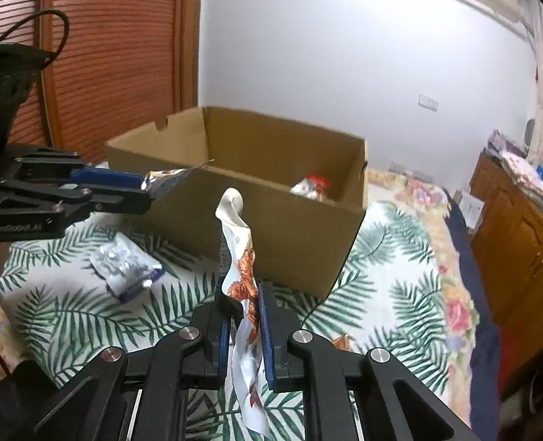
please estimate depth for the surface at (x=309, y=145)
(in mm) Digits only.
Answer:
413
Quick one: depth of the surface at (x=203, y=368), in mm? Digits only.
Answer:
66
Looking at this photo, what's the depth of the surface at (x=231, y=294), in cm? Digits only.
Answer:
10.1
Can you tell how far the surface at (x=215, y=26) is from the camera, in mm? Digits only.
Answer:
1689
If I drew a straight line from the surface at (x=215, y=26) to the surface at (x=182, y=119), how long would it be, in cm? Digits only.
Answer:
200.7
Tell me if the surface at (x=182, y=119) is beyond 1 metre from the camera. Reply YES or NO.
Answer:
NO
